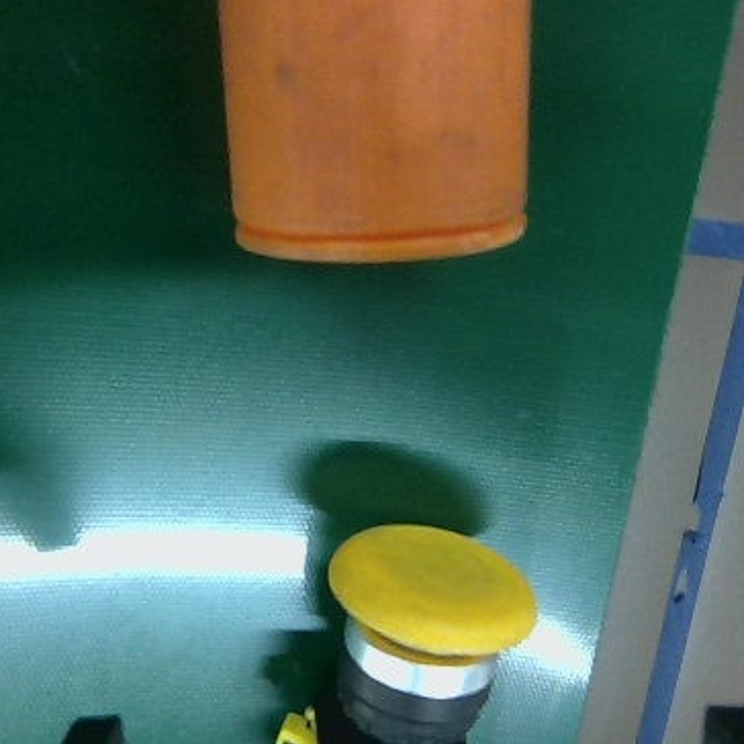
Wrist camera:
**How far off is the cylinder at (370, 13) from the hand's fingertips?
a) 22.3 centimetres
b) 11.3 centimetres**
b)

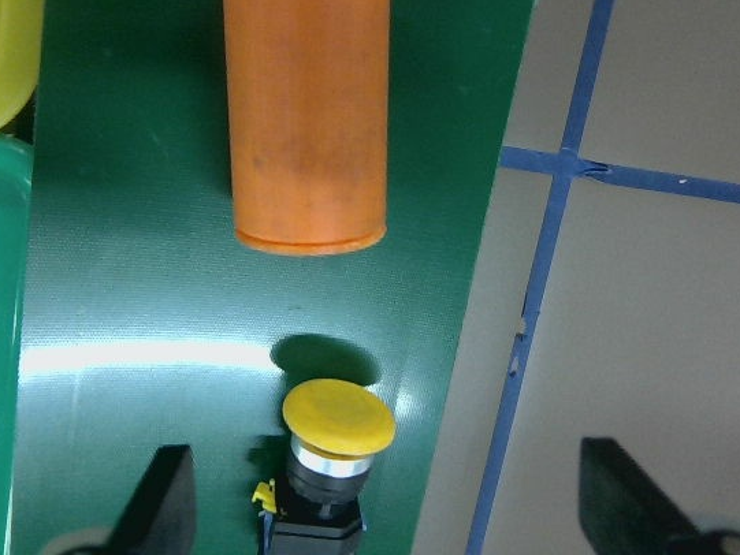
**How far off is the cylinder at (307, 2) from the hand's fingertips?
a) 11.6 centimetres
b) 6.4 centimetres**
a)

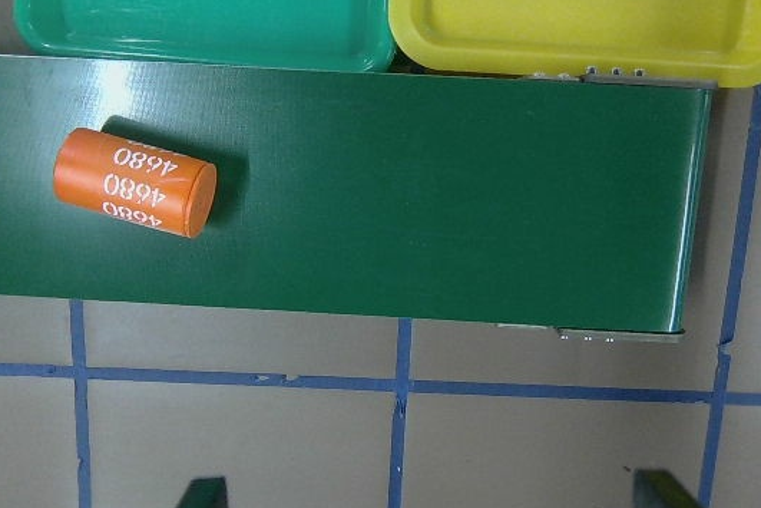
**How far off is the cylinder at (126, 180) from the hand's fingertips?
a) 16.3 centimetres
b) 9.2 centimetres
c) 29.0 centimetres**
c)

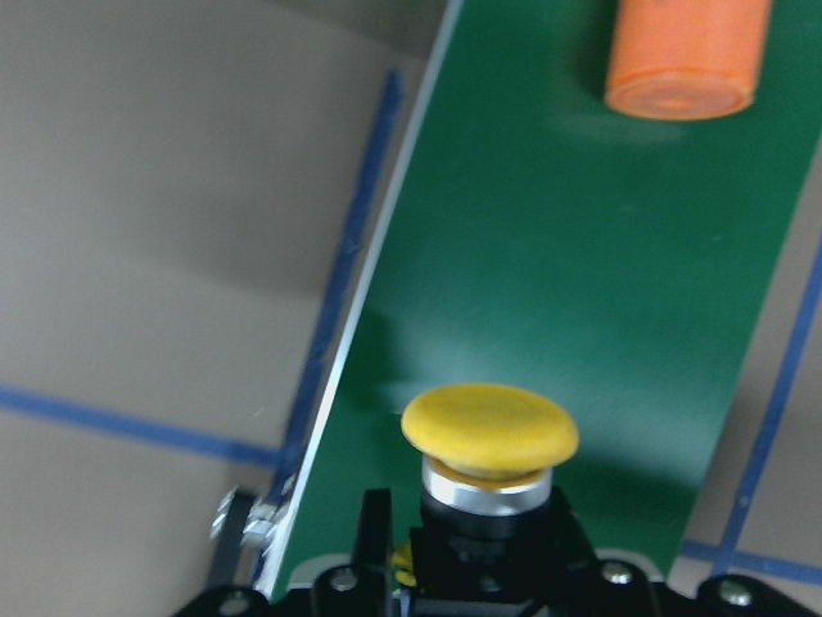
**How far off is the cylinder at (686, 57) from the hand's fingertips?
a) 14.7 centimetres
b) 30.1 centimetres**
a)

